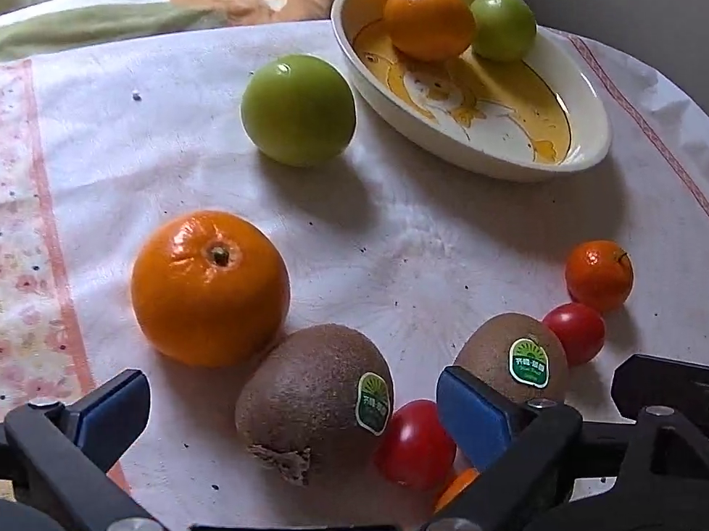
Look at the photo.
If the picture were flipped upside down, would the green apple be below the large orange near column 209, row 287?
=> yes
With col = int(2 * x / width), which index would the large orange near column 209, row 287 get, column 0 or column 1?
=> column 0
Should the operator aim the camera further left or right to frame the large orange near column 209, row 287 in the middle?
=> left
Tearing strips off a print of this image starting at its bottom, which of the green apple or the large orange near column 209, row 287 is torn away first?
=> the large orange
